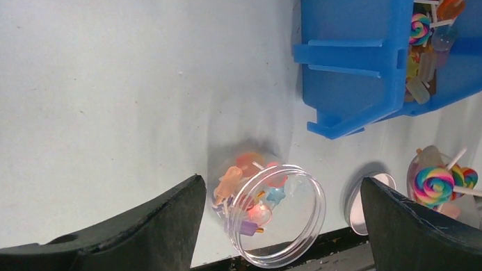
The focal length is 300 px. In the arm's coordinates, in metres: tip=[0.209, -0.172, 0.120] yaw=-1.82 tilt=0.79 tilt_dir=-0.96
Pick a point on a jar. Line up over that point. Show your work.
Jar: at (268, 204)
Going straight down, the gripper lands at: (203, 132)
Error right in the picture ≈ 0.051 m
Error up in the picture ≈ -0.077 m
Picture right, in the arm's axes = (cos(yaw), sin(yaw)) = (cos(-1.82), sin(-1.82)) = (-0.247, -0.969)
Picture up, in the arm's axes = (-sin(yaw), cos(yaw)) = (0.969, -0.247)
Move = error right · picture right + error up · picture up = 0.051 · (-0.247, -0.969) + (-0.077) · (0.969, -0.247) = (-0.087, -0.030) m
Target = tip + move = (0.209, -0.172) + (-0.087, -0.030) = (0.122, -0.202) m
Distance to move = √((-0.087)² + (-0.030)²) = 0.092 m
Already lined up (within 0.02 m)? 0.092 ≥ 0.02, so no
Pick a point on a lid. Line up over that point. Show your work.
Lid: at (354, 210)
Going straight down, the gripper lands at: (203, 132)
Error right in the picture ≈ 0.179 m
Error up in the picture ≈ -0.127 m
Picture right, in the arm's axes = (cos(yaw), sin(yaw)) = (cos(-1.82), sin(-1.82)) = (-0.247, -0.969)
Picture up, in the arm's axes = (-sin(yaw), cos(yaw)) = (0.969, -0.247)
Move = error right · picture right + error up · picture up = 0.179 · (-0.247, -0.969) + (-0.127) · (0.969, -0.247) = (-0.167, -0.142) m
Target = tip + move = (0.209, -0.172) + (-0.167, -0.142) = (0.042, -0.314) m
Distance to move = √((-0.167)² + (-0.142)²) = 0.219 m
Already lined up (within 0.02 m)? 0.219 ≥ 0.02, so no
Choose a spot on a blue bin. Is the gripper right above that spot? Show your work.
Blue bin: at (352, 51)
Going straight down, the gripper lands at: (203, 132)
Error right in the picture ≈ 0.081 m
Error up in the picture ≈ 0.062 m
Picture right, in the arm's axes = (cos(yaw), sin(yaw)) = (cos(-1.82), sin(-1.82)) = (-0.247, -0.969)
Picture up, in the arm's axes = (-sin(yaw), cos(yaw)) = (0.969, -0.247)
Move = error right · picture right + error up · picture up = 0.081 · (-0.247, -0.969) + 0.062 · (0.969, -0.247) = (0.040, -0.094) m
Target = tip + move = (0.209, -0.172) + (0.040, -0.094) = (0.249, -0.266) m
Distance to move = √(0.040² + (-0.094)²) = 0.102 m
Lined up (within 0.02 m)? 0.102 ≥ 0.02, so no
